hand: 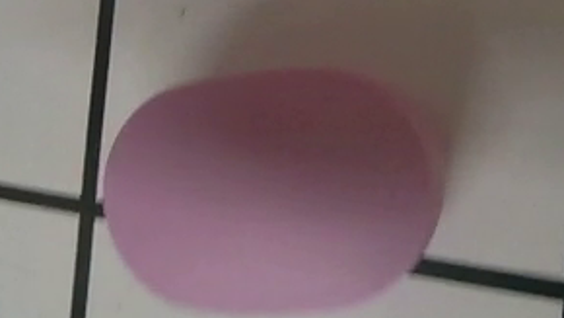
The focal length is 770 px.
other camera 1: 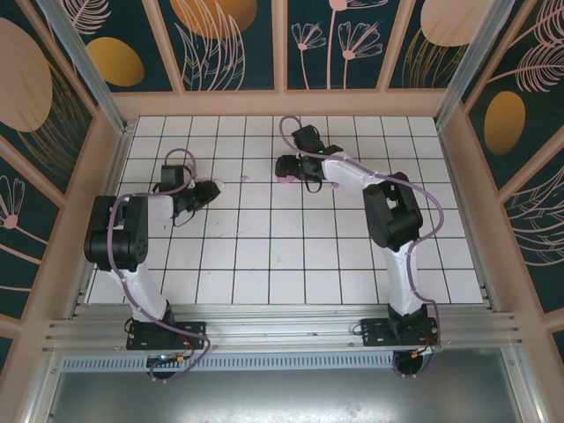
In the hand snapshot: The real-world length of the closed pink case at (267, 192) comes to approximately 6 cm.
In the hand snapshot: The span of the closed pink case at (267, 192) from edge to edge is 4 cm.
